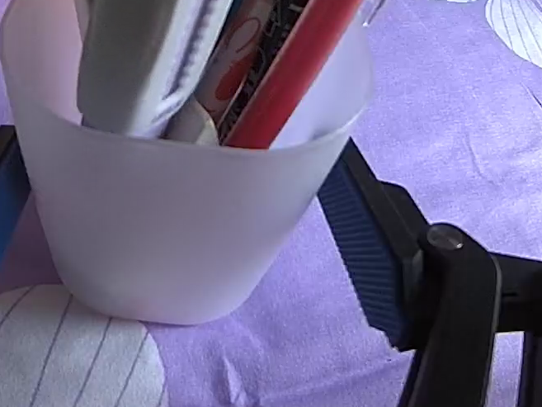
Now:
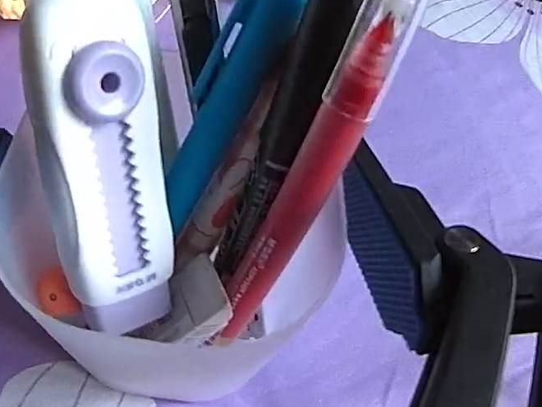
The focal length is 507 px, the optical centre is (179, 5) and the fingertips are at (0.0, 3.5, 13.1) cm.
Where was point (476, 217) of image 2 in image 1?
[456, 149]
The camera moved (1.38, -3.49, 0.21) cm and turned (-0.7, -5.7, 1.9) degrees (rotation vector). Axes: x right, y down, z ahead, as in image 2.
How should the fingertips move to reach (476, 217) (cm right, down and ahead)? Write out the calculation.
Same point in image 1: (456, 149)
Lens distortion: too large to triangulate
Depth by eye ≈ 17.6 cm
Right of the camera ≈ 12.7 cm
Down from the camera ≈ 9.1 cm
Offset = (right, down, depth) - fingertips = (12.7, 9.1, 17.6) - (0.0, 3.5, 13.1) = (12.7, 5.6, 4.5) cm
Between the fingers? no
